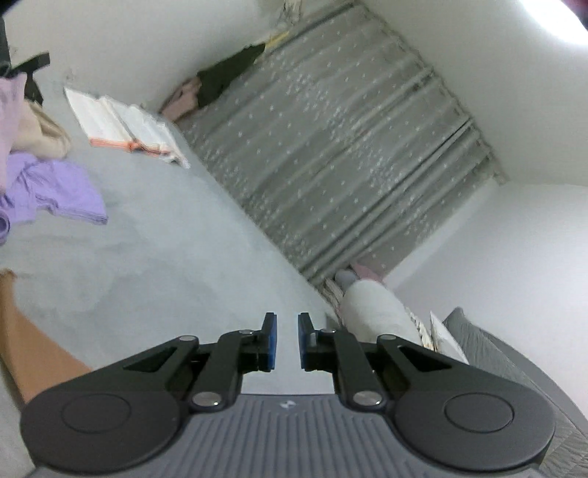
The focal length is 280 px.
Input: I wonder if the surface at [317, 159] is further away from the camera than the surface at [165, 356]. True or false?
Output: true
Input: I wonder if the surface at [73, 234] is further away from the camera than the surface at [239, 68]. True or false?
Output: false
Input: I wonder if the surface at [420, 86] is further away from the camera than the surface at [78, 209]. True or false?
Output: true
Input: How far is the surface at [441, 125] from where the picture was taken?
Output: Relative to the camera, the surface at [441, 125] sits at a depth of 6.8 feet.
